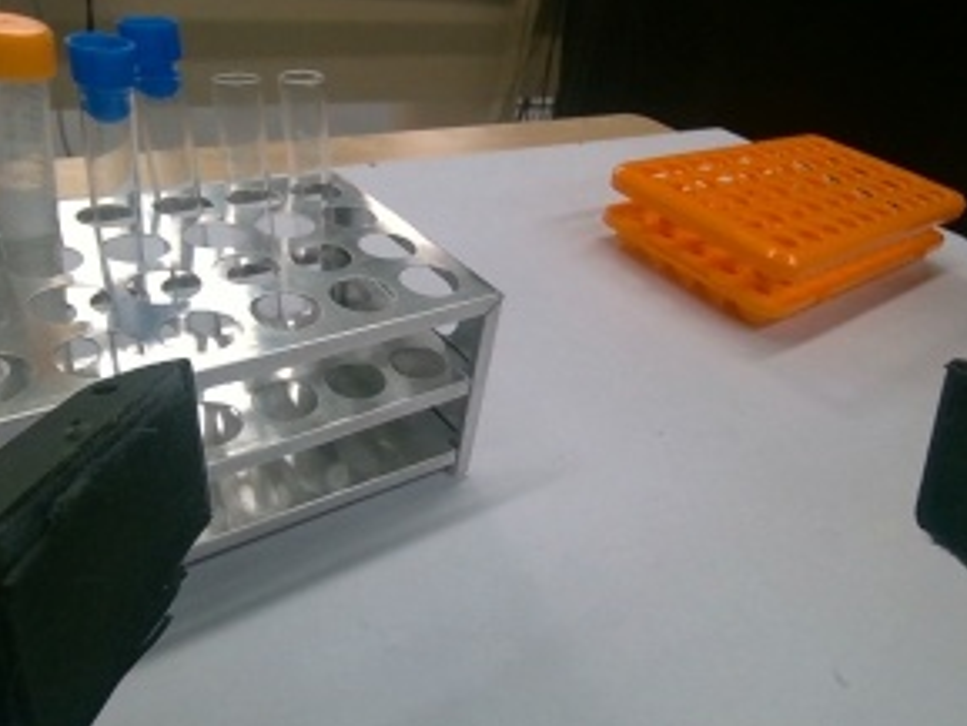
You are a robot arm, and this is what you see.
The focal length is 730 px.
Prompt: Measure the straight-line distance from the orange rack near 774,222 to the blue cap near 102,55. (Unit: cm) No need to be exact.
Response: About 33 centimetres.

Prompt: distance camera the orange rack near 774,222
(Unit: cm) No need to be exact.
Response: About 39 centimetres.

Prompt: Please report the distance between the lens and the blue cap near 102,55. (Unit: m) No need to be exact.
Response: About 0.19 metres.

